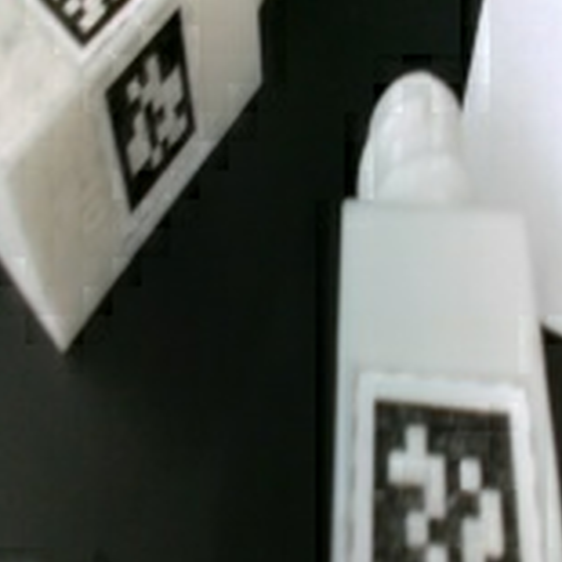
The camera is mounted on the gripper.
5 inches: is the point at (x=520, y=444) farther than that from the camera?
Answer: no
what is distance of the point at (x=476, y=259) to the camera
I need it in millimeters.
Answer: The camera is 93 millimeters from the point at (x=476, y=259).
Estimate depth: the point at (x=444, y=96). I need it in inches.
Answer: The depth is 4.9 inches.
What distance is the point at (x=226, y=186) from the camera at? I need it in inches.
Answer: The depth is 5.7 inches.
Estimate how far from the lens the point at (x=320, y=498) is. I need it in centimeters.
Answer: Around 11.2 centimeters.
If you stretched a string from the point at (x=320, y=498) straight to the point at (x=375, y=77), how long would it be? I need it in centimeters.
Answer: 7.3 centimeters
